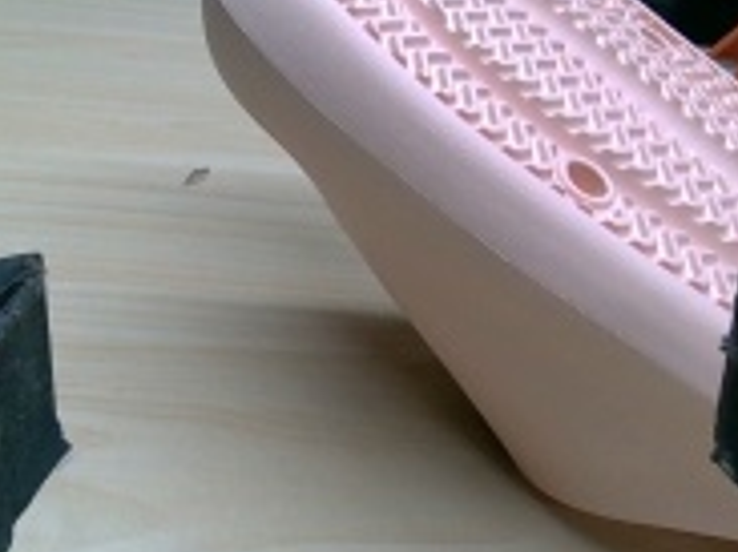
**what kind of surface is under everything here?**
a light wooden surface

**Find the distance between the slipper at pixel (x=647, y=211) and point (x=461, y=143). (in centimetres)**
about 3.5 centimetres

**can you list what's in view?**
there's a pink slipper with a textured pattern, dark gripper fingers at the edges, and a pale wood surface with a small dark mark on it.

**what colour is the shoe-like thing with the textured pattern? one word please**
pink

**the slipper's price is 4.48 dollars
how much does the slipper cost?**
the slipper costs 4.48 dollars.

**Identify the one closer to the camera: point (x=143, y=521) or point (x=461, y=143).**
point (x=461, y=143)

**Depth of the slipper at pixel (x=647, y=211) from the viewer (centimetres)?**
about 15.3 centimetres

